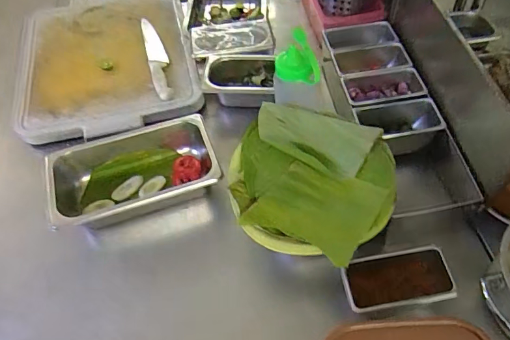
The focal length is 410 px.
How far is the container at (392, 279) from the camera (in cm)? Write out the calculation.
Edge pixels: (344, 290), (450, 271)
Physical size ≈ 14.8 cm
Size in the image = √((450 - 344)² + (290 - 271)²) = 108 px
Distance = focal length × physical size / size in the image = 410 × 14.8 / 108 = 56.2 cm
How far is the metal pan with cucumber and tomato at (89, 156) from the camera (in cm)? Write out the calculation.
Edge pixels: (46, 198), (215, 153)
Physical size ≈ 29.8 cm
Size in the image = √((215 - 46)² + (198 - 153)²) = 175 px
Distance = focal length × physical size / size in the image = 410 × 29.8 / 175 = 69.8 cm
